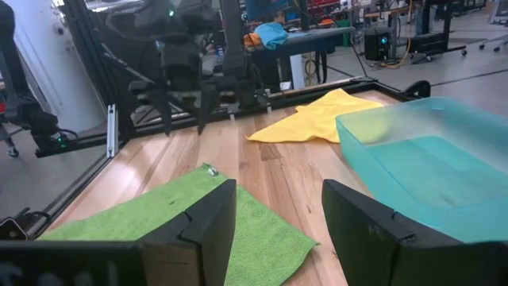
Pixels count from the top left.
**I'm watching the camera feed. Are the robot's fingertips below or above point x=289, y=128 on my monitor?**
below

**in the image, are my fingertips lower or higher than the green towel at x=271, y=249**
higher

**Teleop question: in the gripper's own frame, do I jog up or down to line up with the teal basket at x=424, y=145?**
down

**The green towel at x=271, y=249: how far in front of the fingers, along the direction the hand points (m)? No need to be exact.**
approx. 0.14m

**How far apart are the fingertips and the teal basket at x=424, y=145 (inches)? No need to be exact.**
approx. 16in

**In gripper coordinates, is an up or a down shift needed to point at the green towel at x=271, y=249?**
down

